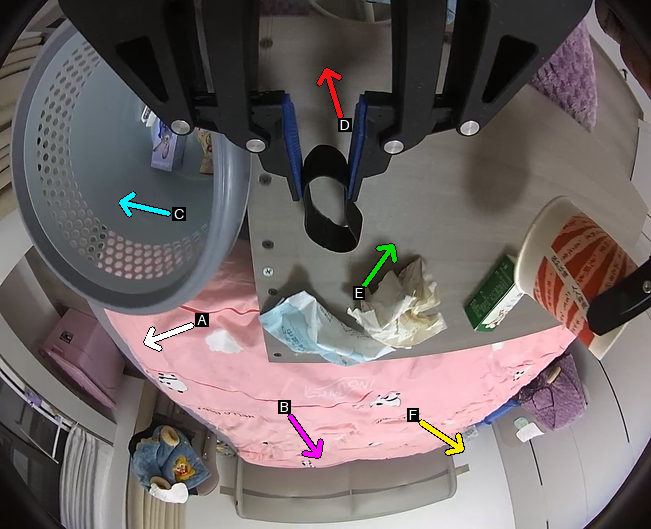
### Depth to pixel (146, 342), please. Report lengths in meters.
0.391

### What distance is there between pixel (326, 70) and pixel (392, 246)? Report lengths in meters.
0.129

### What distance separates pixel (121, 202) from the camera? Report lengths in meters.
0.233

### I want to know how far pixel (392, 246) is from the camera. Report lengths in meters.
0.181

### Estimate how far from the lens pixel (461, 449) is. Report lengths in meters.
1.625

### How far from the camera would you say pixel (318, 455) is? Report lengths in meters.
1.197

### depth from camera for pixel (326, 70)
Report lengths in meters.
0.110

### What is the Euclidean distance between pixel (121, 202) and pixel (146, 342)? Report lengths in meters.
0.308

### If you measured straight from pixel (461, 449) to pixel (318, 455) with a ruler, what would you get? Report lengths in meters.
1.583

